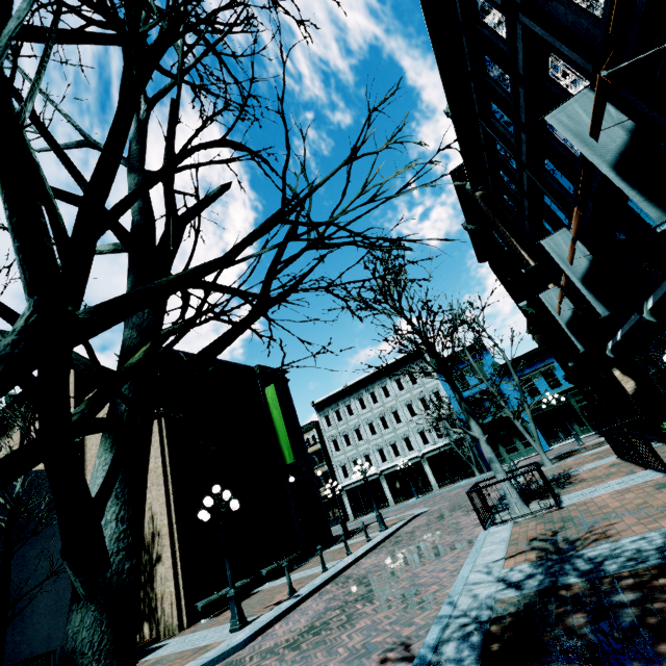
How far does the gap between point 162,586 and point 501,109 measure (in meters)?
20.4

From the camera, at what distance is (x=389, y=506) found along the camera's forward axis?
34406 millimetres

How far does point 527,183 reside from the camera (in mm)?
11672

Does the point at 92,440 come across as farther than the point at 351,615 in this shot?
Yes

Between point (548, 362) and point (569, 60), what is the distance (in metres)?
29.1

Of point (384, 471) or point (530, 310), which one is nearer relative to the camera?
point (530, 310)

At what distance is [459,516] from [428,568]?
258 inches

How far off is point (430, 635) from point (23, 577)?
17771mm

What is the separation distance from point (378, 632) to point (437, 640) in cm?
190

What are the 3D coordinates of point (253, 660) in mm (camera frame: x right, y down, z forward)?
(-1605, 6599, 6715)

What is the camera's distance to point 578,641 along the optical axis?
3.39m

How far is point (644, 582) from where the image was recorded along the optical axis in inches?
155

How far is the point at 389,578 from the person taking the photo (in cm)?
880

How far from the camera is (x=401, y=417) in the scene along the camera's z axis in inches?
1416

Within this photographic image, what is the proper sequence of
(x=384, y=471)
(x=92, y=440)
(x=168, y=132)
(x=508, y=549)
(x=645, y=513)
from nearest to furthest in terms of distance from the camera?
(x=168, y=132)
(x=645, y=513)
(x=508, y=549)
(x=92, y=440)
(x=384, y=471)

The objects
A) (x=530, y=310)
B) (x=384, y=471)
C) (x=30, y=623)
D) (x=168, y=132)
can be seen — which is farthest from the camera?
(x=384, y=471)

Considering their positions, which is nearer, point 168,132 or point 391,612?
point 168,132

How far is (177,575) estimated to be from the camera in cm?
1266

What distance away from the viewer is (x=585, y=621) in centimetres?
364

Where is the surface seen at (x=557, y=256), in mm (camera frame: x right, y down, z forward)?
(6766, -2308, 10047)

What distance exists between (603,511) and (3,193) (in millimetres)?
9931

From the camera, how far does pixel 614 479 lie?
9445 millimetres

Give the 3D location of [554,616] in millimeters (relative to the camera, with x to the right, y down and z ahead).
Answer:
(2639, 3385, 3975)
